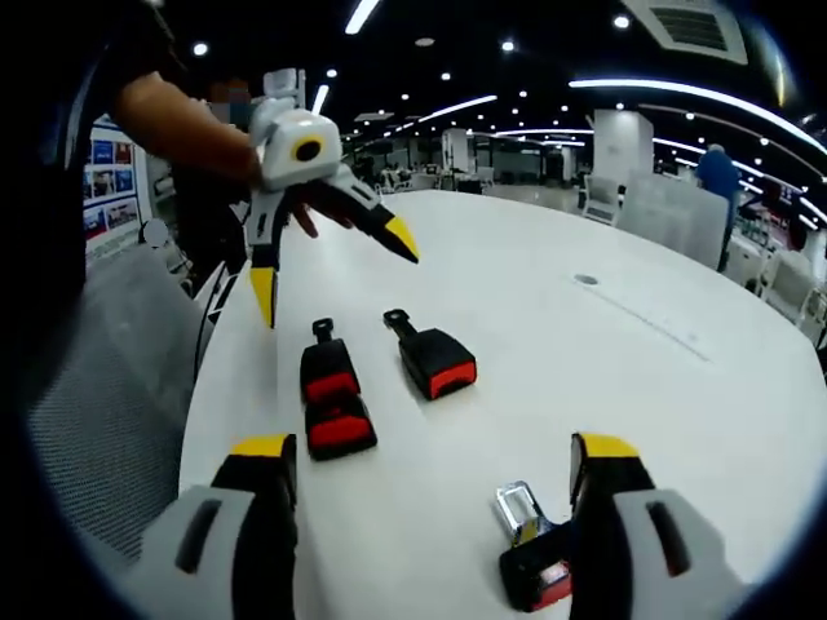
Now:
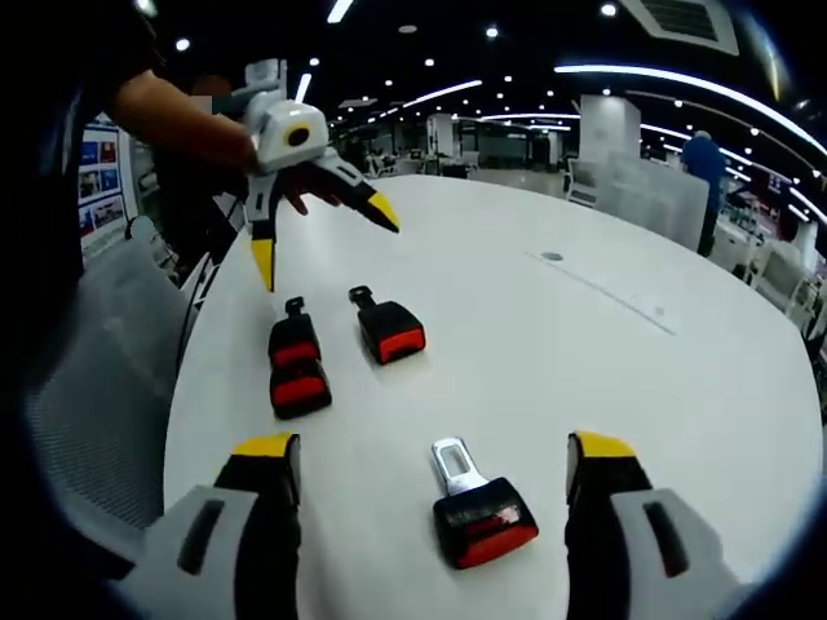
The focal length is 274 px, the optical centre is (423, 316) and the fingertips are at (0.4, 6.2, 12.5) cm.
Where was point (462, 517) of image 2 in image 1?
[532, 563]
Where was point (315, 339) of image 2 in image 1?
[352, 369]
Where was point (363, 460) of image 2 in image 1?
[417, 507]
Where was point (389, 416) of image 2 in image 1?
[443, 458]
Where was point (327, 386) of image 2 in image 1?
[371, 426]
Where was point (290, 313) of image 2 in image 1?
[318, 337]
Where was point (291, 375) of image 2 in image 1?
[328, 413]
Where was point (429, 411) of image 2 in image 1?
[486, 452]
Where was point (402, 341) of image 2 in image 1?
[454, 375]
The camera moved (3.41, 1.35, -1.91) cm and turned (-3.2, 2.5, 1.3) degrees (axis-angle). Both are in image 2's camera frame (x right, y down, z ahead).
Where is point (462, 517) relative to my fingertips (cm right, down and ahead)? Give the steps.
Match in image 1: (532, 563)
Lens distortion: too large to triangulate
Estimated depth ≈ 10.9 cm
Right of the camera ≈ 2.0 cm
Down from the camera ≈ 10.1 cm
Offset = (right, down, depth) − fingertips = (2.0, 10.1, 10.9) − (0.4, 6.2, 12.5) = (1.6, 3.9, -1.6) cm
Between the fingers? no
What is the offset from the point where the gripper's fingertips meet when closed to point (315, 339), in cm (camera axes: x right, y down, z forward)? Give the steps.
Match in image 1: (352, 369)
Lens distortion: too large to triangulate
Estimated depth ≈ 25.3 cm
Right of the camera ≈ -10.5 cm
Down from the camera ≈ 2.2 cm
Offset = (right, down, depth) − fingertips = (-10.5, 2.2, 25.3) − (0.4, 6.2, 12.5) = (-10.9, -4.0, 12.8) cm
Between the fingers? no
